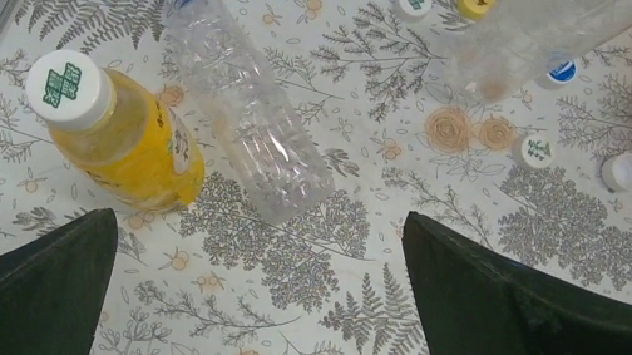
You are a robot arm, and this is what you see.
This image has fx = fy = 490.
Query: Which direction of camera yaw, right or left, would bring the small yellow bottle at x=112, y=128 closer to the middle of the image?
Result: left
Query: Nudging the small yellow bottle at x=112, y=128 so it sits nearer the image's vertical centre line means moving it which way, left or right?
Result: right
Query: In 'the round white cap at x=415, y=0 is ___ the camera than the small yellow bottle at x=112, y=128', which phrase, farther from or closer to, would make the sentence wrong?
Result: closer to
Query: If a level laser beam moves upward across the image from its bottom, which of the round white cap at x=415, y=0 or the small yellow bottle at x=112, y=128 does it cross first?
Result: the small yellow bottle
